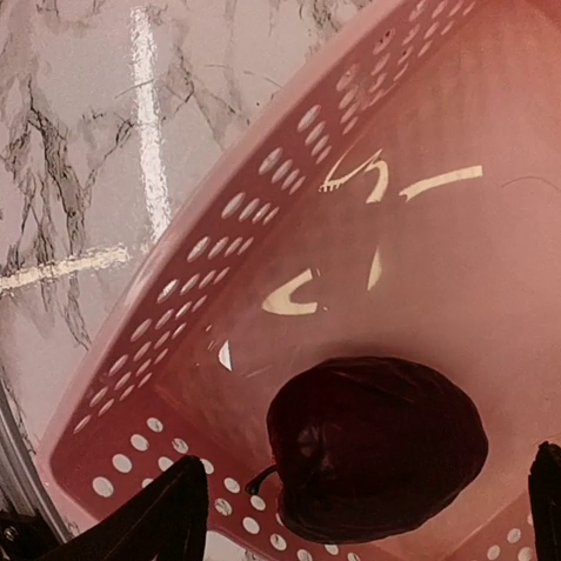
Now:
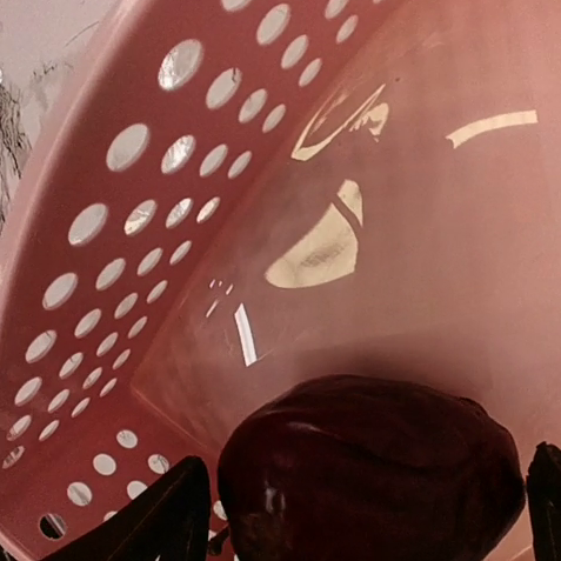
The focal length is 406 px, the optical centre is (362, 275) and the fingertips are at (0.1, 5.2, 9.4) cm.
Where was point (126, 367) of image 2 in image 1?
[159, 365]
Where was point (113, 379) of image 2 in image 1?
[150, 373]
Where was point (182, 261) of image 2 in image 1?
[219, 282]
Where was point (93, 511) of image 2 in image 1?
[133, 477]
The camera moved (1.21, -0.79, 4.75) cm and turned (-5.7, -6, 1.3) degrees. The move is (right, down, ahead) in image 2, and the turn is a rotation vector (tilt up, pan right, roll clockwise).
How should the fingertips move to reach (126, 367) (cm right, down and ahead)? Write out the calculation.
Same point in image 1: (159, 365)
Lens distortion: too large to triangulate
Estimated depth ≈ 12.4 cm
Right of the camera ≈ -8.3 cm
Down from the camera ≈ 3.2 cm
Offset = (right, down, depth) - fingertips = (-8.3, 3.2, 12.4) - (0.1, 5.2, 9.4) = (-8.4, -2.0, 3.0) cm
Between the fingers? no
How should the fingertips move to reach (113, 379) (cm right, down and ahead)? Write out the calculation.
Same point in image 1: (150, 373)
Lens distortion: too large to triangulate
Estimated depth ≈ 11.8 cm
Right of the camera ≈ -8.5 cm
Down from the camera ≈ 3.5 cm
Offset = (right, down, depth) - fingertips = (-8.5, 3.5, 11.8) - (0.1, 5.2, 9.4) = (-8.6, -1.7, 2.4) cm
Between the fingers? no
